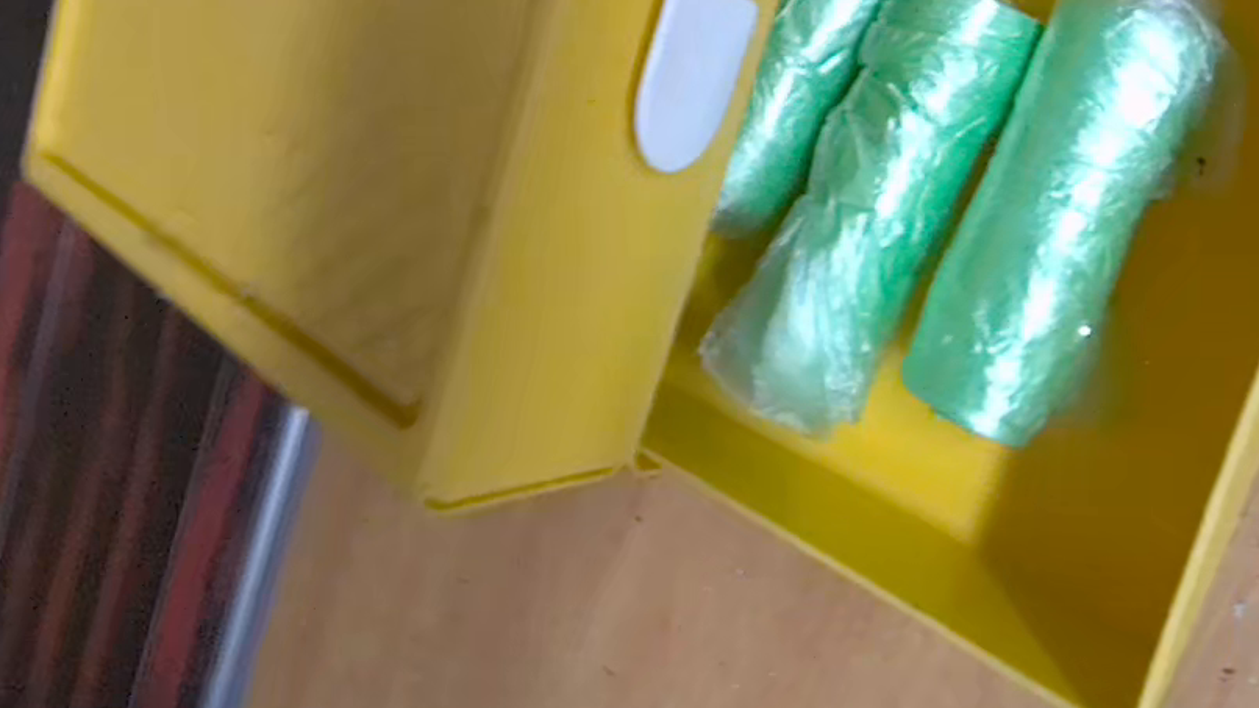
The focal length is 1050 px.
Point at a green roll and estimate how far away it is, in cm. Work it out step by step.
Pixel: (798, 339)
Edges: (811, 173), (940, 237)
Size in the image = √((940 − 811)² + (237 − 173)²) = 144 px
True size ≈ 3.4 cm
Distance from the camera = focal length × true size / size in the image = 1050 × 3.4 / 144 = 24.8 cm
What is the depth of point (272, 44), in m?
0.244
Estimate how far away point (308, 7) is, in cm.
23.7
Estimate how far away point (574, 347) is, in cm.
22.8
